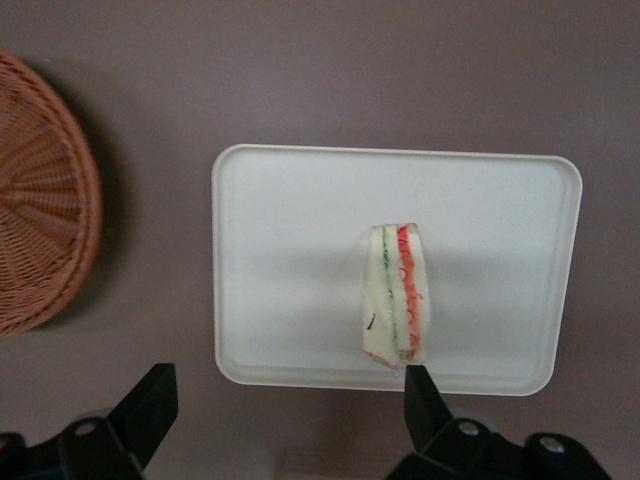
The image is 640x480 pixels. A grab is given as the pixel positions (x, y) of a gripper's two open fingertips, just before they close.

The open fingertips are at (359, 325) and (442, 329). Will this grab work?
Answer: Yes

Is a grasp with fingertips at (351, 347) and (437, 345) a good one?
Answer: Yes

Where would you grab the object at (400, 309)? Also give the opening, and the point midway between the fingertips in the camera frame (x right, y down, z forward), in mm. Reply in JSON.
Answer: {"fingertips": [[358, 319], [447, 316]], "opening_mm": 84, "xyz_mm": [76, 69, 367]}

